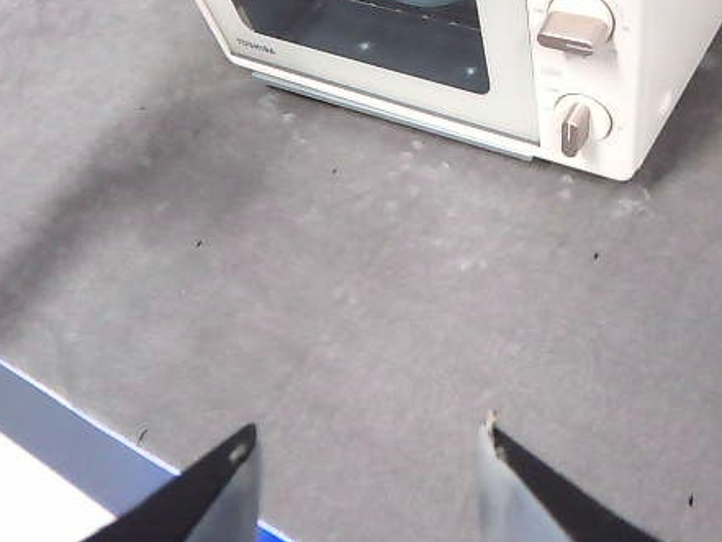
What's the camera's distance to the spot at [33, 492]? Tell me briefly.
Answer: It's about 49.9 cm away.
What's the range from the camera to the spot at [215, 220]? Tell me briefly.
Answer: Somewhere near 59.1 cm.
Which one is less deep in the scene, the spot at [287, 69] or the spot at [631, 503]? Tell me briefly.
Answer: The spot at [631, 503] is closer to the camera.
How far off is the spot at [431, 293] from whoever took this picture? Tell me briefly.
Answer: Looks like 50.6 cm.
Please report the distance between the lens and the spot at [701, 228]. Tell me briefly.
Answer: Maybe 47.9 cm.
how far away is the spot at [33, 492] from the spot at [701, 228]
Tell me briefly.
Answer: Straight line: 47.7 cm.
